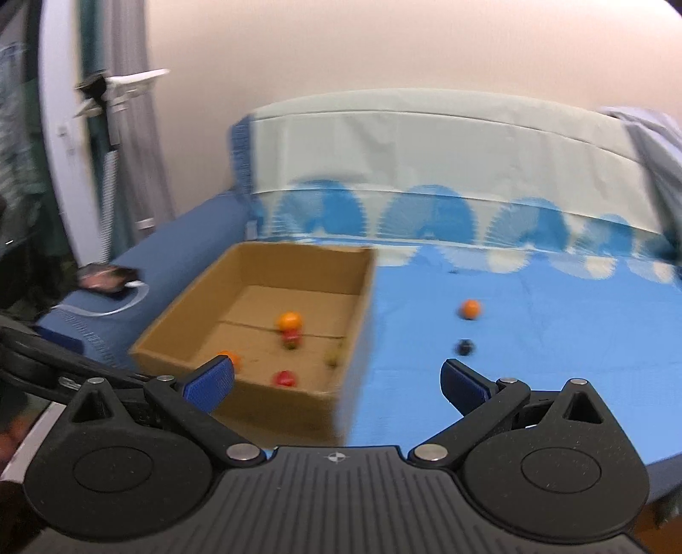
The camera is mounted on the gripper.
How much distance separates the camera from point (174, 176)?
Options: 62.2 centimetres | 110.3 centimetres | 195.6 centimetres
110.3 centimetres

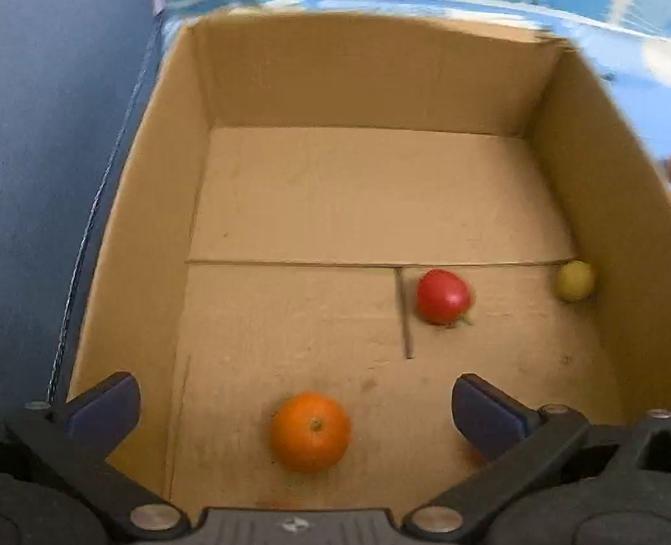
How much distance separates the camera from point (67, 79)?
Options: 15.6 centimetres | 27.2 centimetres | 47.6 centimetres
27.2 centimetres

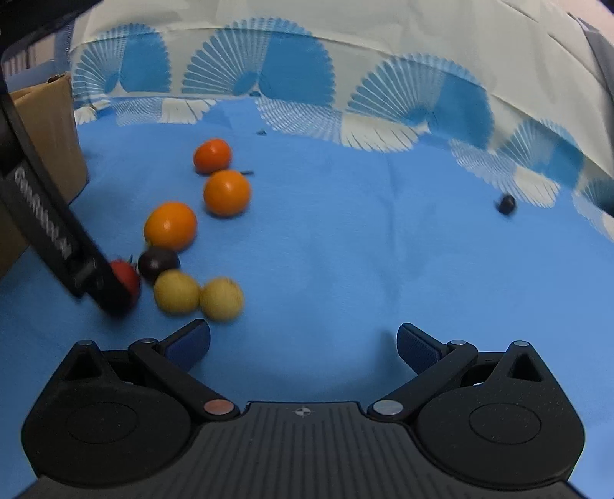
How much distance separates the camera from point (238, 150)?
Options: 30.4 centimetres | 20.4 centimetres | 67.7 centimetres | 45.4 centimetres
30.4 centimetres

